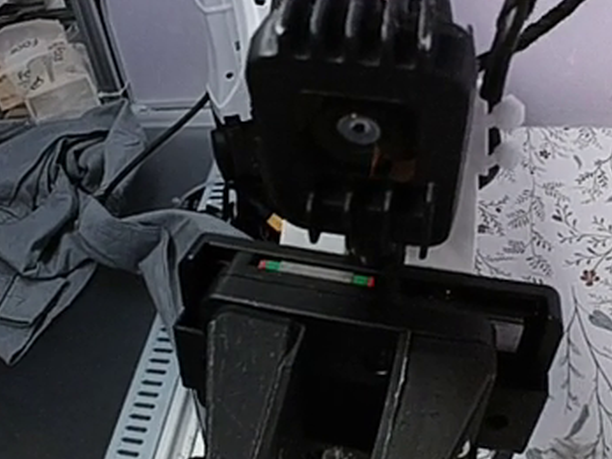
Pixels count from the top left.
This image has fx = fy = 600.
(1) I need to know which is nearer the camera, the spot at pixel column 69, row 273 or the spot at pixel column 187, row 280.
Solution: That's the spot at pixel column 187, row 280.
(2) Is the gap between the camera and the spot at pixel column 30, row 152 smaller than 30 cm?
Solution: no
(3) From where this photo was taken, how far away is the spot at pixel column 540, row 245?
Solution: Around 54.1 cm.
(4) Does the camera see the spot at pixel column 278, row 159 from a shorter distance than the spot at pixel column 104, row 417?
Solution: yes
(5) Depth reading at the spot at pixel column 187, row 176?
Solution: Around 66.8 cm.
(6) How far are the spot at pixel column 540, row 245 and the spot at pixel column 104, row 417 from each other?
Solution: Just about 41.7 cm.
